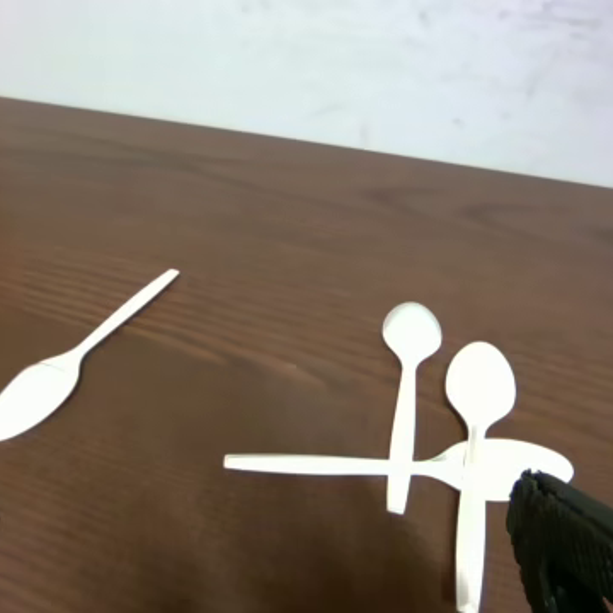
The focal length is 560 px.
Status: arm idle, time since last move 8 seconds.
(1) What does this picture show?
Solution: It shows white plastic spoons laid out on a dark wooden surface, with part of a black gripper at the edge.
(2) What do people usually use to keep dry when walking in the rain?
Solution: An umbrella
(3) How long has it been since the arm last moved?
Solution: It has been 8 seconds since the last move.
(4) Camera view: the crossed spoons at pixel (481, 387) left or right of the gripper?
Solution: It's right for the crossed spoons at pixel (481, 387).
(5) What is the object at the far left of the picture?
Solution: A white plastic spoon
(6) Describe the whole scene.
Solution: Four white spoons lie on a dark brown wood-grain surface, one apart on the left and three overlapping on the right. A pale, whitish area runs along the top, and a black ridged gripper finger pokes in at the lower right.
